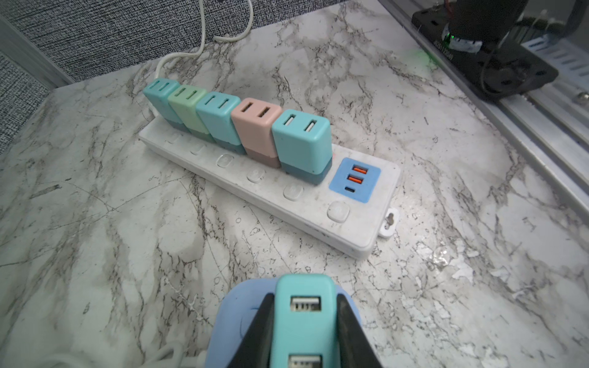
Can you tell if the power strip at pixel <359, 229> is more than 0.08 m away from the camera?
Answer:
Yes.
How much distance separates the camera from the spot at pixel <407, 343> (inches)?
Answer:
About 5.3 in.
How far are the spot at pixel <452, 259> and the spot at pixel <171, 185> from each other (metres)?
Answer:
About 0.276 m.
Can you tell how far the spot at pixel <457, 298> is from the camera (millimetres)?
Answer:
About 143 mm.
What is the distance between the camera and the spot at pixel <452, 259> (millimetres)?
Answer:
About 155 mm.
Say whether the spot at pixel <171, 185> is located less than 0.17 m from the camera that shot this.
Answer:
No.
